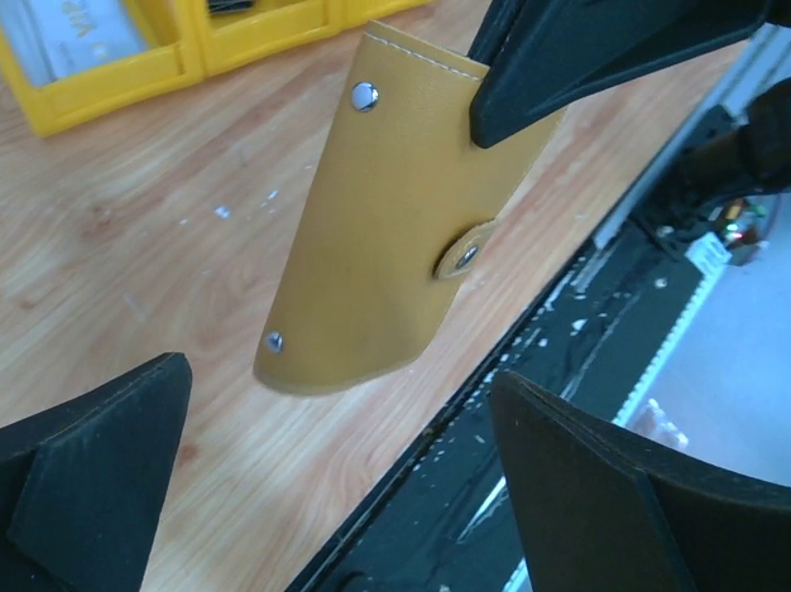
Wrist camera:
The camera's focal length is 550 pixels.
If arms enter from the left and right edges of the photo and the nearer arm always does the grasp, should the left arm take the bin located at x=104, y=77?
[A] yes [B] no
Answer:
A
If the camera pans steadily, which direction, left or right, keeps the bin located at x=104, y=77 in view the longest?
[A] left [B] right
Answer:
A
